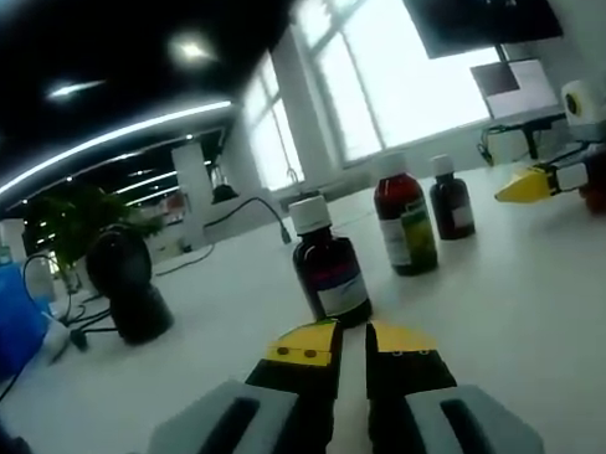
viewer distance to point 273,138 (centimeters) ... 309.9
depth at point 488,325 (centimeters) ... 12.4
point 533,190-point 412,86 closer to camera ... point 533,190
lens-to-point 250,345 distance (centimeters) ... 20.8
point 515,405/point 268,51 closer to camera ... point 515,405
